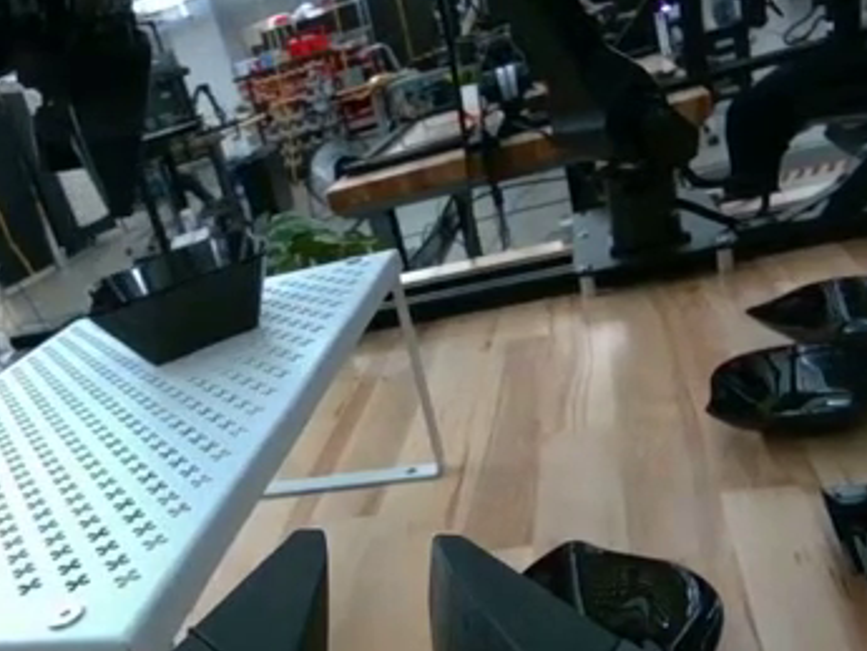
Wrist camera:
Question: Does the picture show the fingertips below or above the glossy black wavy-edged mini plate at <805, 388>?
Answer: below

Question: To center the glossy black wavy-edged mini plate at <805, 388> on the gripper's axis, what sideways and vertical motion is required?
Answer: 24.3 centimeters right, 6.6 centimeters down

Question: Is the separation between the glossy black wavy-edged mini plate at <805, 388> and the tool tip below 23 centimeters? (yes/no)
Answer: no

